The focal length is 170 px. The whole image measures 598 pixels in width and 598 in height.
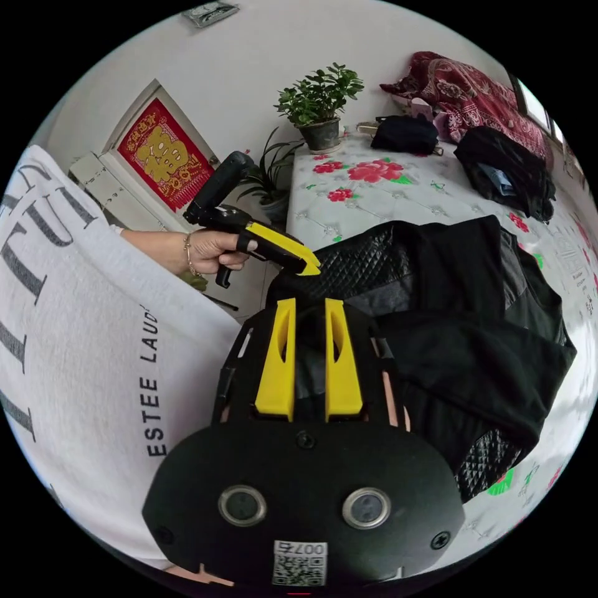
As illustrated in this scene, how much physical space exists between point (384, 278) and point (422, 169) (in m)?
0.626

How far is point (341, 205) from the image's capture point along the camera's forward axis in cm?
52.4

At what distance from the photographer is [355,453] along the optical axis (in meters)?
0.039

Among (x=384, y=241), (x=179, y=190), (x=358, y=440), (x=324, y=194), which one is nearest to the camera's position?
(x=358, y=440)

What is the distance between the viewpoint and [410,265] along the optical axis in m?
0.333

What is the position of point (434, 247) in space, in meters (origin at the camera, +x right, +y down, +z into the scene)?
(0.302, -0.129, 0.312)

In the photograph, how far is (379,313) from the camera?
1.039ft

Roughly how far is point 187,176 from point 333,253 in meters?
2.001

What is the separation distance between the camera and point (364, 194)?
519mm

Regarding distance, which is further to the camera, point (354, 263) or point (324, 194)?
point (324, 194)

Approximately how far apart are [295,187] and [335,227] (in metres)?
0.388

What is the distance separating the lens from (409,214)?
0.414 meters

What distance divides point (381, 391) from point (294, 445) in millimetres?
40

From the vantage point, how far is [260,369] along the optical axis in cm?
7.3

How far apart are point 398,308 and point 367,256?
0.472 feet

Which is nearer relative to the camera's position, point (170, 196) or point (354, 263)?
point (354, 263)

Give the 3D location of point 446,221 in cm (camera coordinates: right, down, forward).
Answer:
(42.0, -24.0, 36.0)

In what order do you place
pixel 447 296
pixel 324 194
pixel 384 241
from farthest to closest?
1. pixel 324 194
2. pixel 384 241
3. pixel 447 296

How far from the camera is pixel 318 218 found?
529 mm

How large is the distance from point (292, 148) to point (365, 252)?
1.271 m

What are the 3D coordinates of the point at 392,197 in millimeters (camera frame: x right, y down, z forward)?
(308, -360, 469)

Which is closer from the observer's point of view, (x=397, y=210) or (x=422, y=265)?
(x=422, y=265)

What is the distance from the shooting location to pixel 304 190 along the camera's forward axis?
65.2 centimetres
